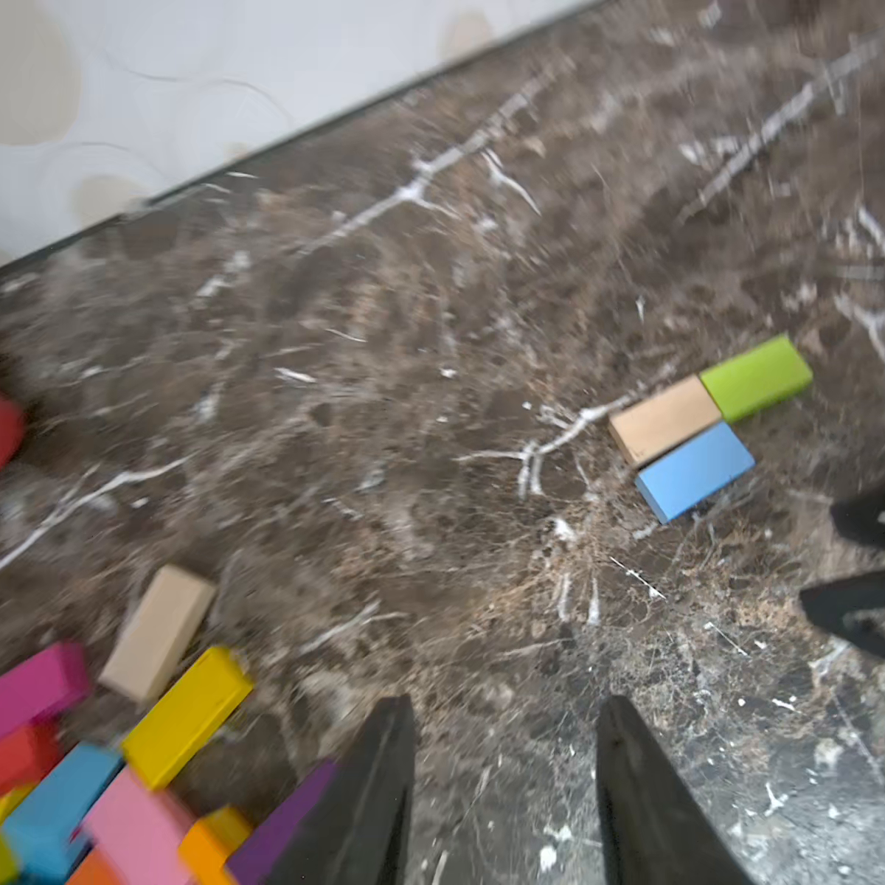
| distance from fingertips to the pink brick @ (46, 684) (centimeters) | 30.3 |
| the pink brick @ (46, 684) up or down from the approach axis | down |
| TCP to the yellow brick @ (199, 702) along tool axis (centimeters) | 11.0 |
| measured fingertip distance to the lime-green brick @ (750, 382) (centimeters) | 26.3 |
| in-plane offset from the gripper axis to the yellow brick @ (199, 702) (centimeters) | 15.6 to the left, 14.1 down |
